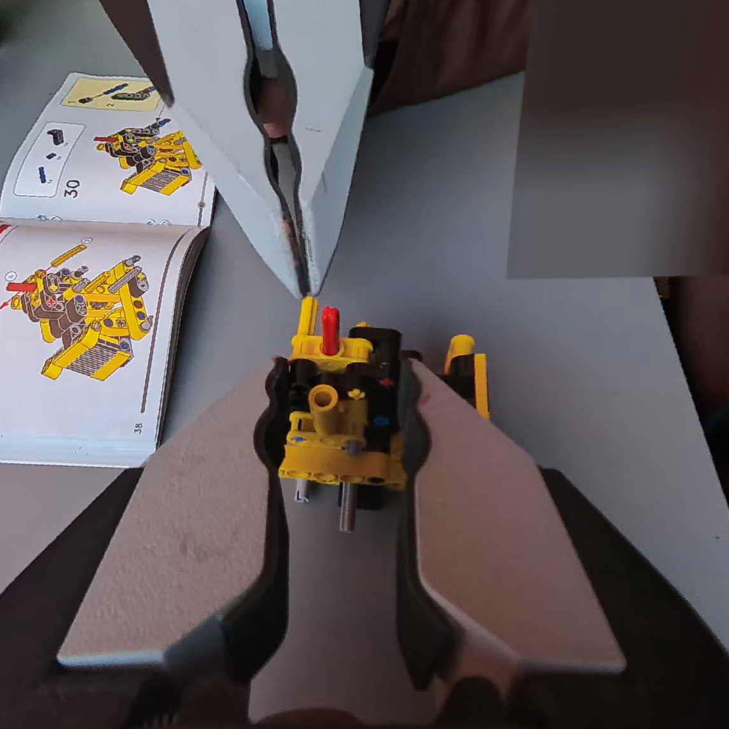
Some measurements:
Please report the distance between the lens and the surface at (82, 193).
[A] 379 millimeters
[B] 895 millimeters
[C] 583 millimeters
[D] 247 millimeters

[D] 247 millimeters

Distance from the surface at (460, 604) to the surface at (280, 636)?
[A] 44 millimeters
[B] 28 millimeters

[B] 28 millimeters

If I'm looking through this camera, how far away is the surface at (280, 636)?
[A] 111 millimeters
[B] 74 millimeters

[B] 74 millimeters

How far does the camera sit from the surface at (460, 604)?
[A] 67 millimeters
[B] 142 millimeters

[A] 67 millimeters

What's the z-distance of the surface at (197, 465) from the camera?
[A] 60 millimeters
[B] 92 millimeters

[B] 92 millimeters

